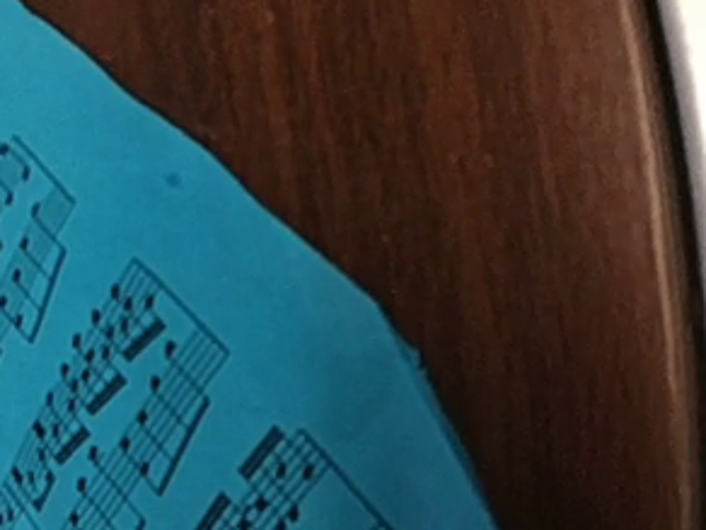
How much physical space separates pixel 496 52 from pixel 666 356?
4.5cm

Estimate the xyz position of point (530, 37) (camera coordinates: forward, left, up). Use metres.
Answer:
(0.104, -0.023, 0.030)

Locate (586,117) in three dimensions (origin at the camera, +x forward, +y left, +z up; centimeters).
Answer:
(10.0, -2.9, 1.9)

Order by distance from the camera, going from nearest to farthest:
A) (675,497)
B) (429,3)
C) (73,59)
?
(675,497) → (429,3) → (73,59)

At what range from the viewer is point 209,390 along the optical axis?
4.61 inches

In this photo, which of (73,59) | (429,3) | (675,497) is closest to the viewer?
(675,497)

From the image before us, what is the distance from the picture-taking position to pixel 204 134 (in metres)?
0.124

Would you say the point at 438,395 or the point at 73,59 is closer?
the point at 438,395

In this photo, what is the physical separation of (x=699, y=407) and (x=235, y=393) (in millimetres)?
64

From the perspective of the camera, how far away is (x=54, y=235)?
0.440 feet

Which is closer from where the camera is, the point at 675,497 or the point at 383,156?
the point at 675,497

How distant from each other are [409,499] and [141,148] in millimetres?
69

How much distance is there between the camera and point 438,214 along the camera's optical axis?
10.7 cm

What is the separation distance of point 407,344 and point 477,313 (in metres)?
0.010

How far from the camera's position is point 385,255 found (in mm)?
109

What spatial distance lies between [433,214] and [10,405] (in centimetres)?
8.3

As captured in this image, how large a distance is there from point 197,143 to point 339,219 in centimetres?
2.8

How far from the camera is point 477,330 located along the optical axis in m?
0.103

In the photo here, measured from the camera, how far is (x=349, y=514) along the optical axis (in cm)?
10.5

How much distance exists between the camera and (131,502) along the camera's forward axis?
12.1cm

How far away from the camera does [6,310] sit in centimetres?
13.8

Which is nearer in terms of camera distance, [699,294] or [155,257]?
[699,294]

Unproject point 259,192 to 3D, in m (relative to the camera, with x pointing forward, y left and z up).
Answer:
(0.118, 0.013, 0.011)
